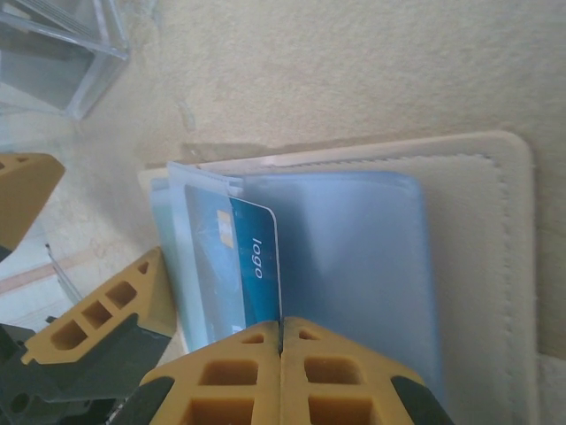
Input: Which has the larger depth value, pixel [407, 180] or pixel [287, 108]?
Output: pixel [287, 108]
Input: Identify the one closer to the camera: pixel [80, 113] or pixel [450, 167].
Output: pixel [450, 167]
Input: Pixel [530, 411] closer than 100 millimeters to the lens? Reply YES or NO.
Output: YES.
Input: From where this photo was taken, how far away is pixel [347, 225]? (Unit: mm) Number only.
Output: 80
Input: Can you tell how far pixel [166, 146] is from the camera? (Unit: mm) Number only.
Output: 147
